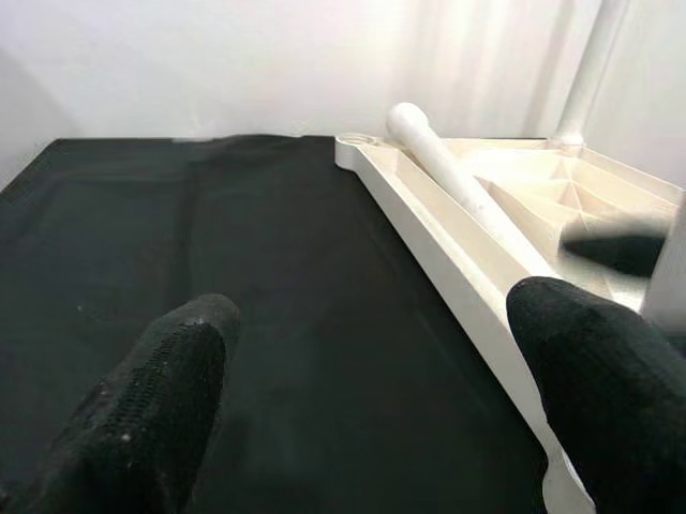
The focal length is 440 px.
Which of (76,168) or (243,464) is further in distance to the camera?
(76,168)

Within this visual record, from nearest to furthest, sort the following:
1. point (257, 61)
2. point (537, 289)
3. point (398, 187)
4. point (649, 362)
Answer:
1. point (649, 362)
2. point (537, 289)
3. point (398, 187)
4. point (257, 61)

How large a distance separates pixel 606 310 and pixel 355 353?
0.668ft

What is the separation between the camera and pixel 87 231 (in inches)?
14.81

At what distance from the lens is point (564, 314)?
0.264 feet

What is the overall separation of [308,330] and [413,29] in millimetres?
531

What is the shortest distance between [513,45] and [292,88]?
1.171 ft

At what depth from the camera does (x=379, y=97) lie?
672 mm

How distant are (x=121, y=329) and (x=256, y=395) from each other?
0.349 feet

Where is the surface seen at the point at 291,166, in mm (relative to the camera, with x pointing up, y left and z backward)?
(114, 71, -558)

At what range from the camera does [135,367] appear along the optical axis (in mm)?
69

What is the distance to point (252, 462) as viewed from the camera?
0.202 meters

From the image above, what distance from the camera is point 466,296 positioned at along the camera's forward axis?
283 millimetres

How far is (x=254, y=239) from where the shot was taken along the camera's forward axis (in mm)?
386

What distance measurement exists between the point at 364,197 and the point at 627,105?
55.3 centimetres

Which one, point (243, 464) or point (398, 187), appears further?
point (398, 187)

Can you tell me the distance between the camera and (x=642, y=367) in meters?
0.063

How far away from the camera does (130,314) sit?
0.288m

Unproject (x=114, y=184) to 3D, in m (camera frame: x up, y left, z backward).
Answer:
(0.077, 0.250, -0.466)

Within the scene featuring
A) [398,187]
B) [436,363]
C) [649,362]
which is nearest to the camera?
[649,362]

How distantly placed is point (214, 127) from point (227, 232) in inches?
11.98

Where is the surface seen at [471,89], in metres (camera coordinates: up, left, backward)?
(0.269, -0.202, -0.700)
